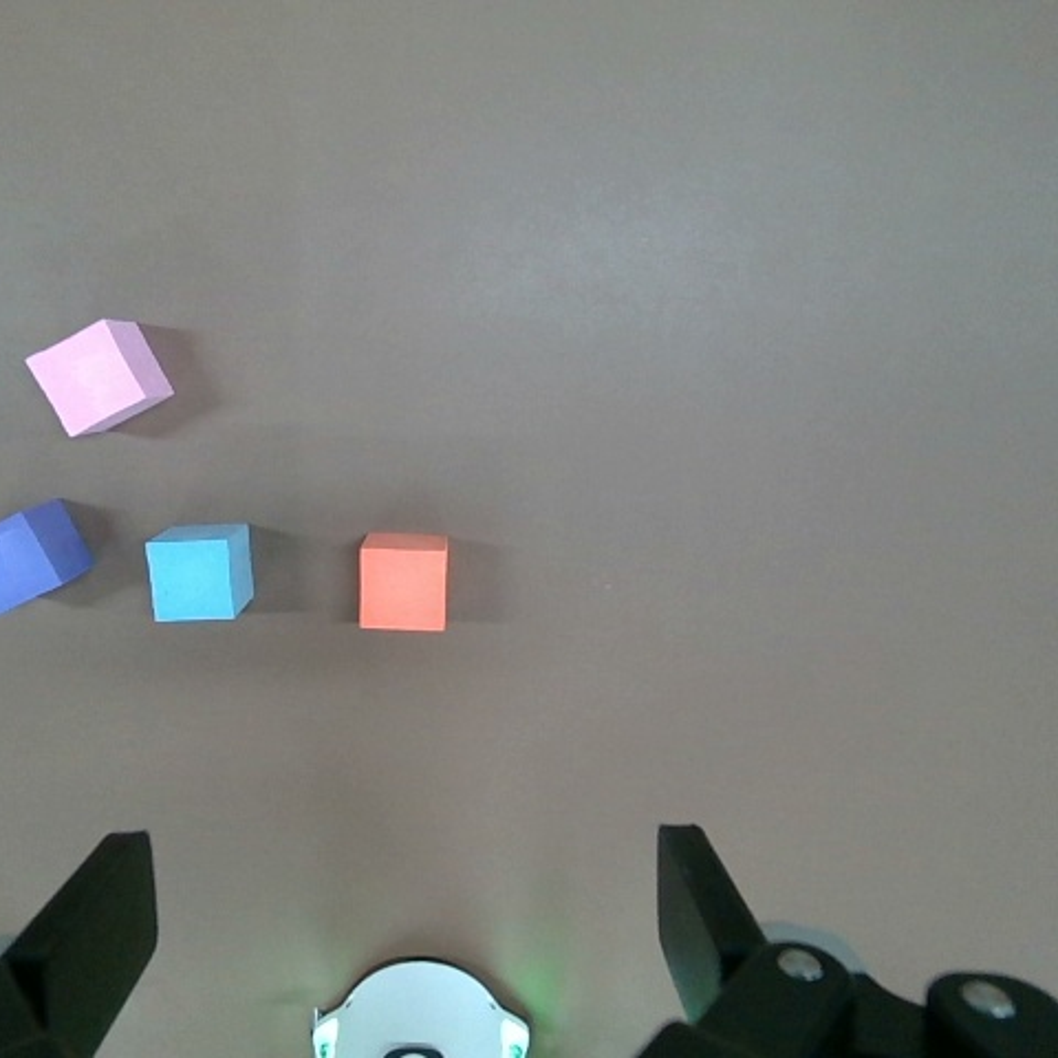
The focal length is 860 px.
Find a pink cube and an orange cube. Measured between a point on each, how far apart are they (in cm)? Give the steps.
Pink cube: pixel (98, 375), depth ≈ 58.3 cm
Orange cube: pixel (402, 563), depth ≈ 61.0 cm
Gap across the image ≈ 24.4 cm
Depth gap = 61.0 − 58.3 = 2.7 cm
Distance = √(gap across the image² + depth gap²) = √(24.4² + 2.7²) = 24.5 cm
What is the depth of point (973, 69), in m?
0.599
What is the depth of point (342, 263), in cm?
62.6
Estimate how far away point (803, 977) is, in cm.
10.1
